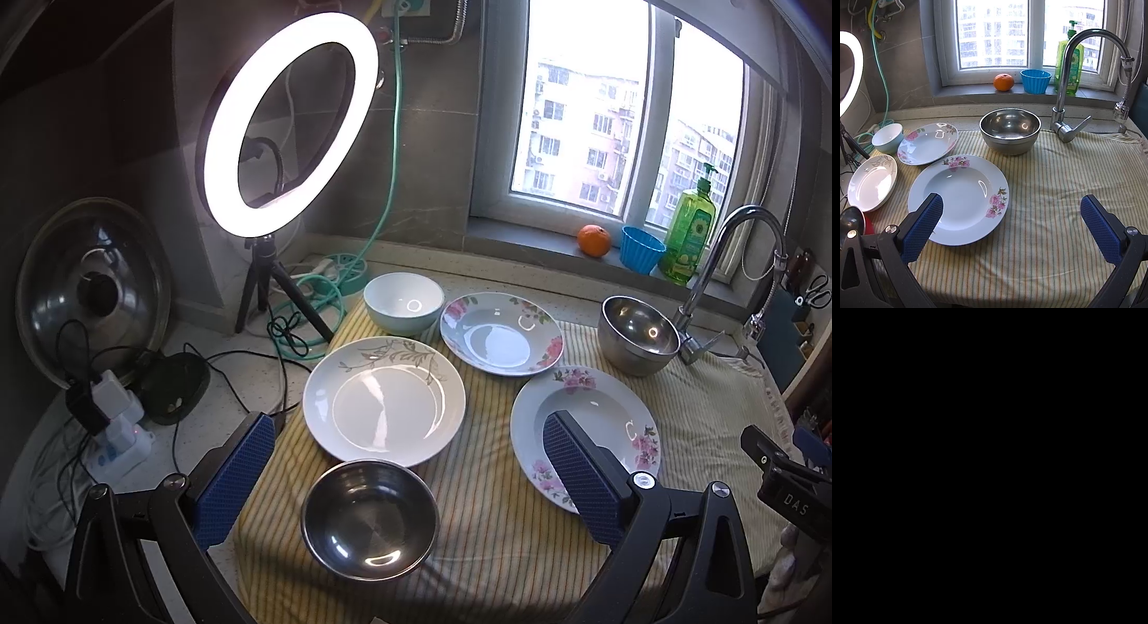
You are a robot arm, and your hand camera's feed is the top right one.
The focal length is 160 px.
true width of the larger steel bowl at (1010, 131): 13.9cm.
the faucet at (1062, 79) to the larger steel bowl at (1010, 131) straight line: 19.1cm.
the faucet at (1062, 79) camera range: 37.8cm.
